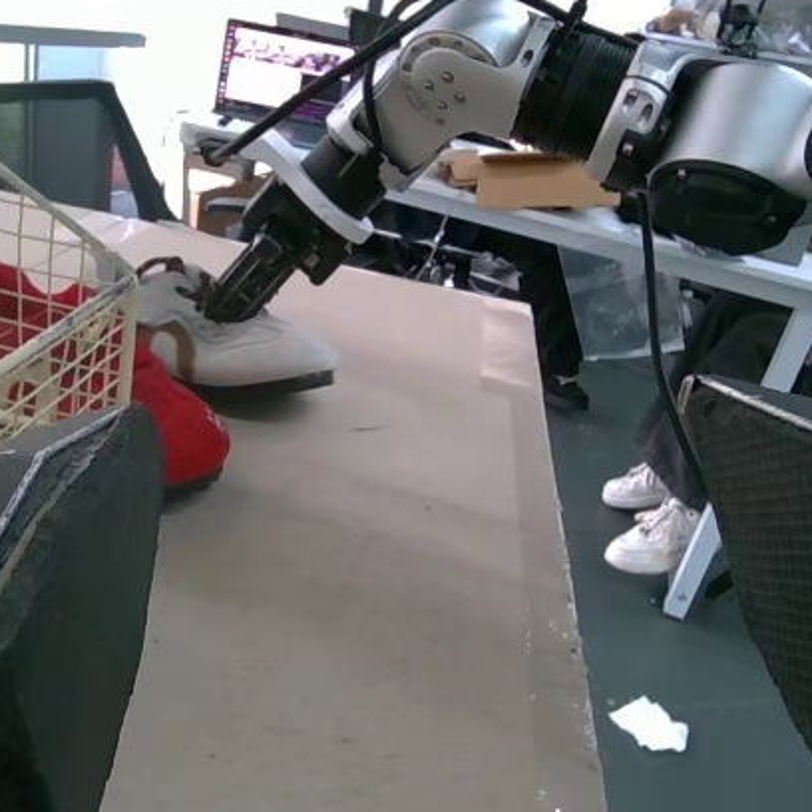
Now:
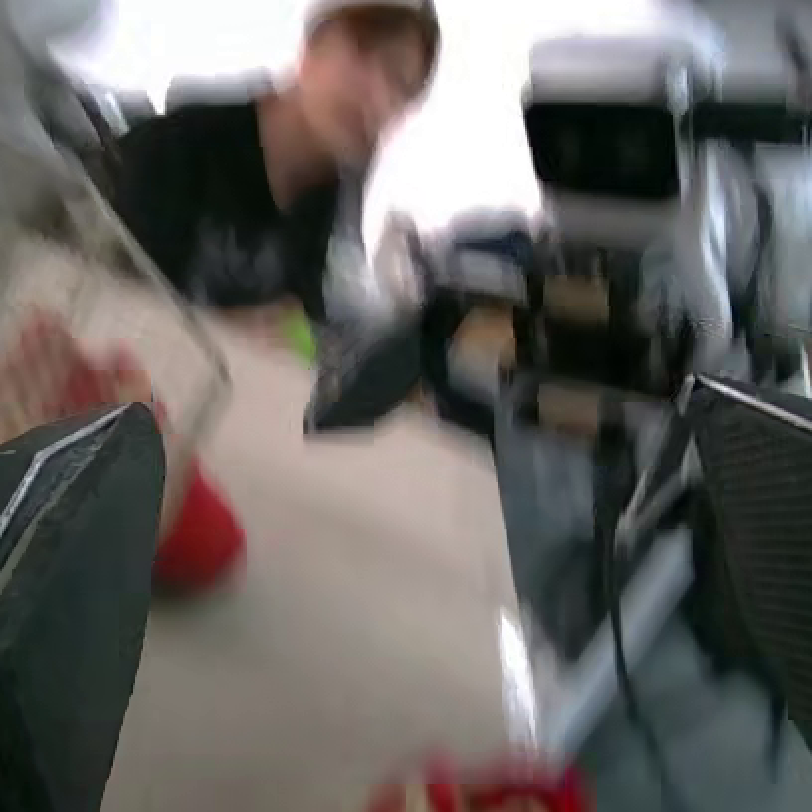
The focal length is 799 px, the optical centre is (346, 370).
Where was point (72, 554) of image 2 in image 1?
on the gripper
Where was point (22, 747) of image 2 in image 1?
on the gripper
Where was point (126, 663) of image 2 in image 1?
on the gripper
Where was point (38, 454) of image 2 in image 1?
on the gripper
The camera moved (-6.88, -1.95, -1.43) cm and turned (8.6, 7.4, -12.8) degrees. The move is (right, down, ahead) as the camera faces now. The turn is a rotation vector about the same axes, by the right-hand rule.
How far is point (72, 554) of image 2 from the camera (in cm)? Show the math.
Match in image 1: it moves with the camera, so can't triangulate
Estimated depth ~ 6.6 cm
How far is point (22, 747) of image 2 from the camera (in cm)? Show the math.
Match in image 1: it moves with the camera, so can't triangulate
Estimated depth ~ 5.9 cm
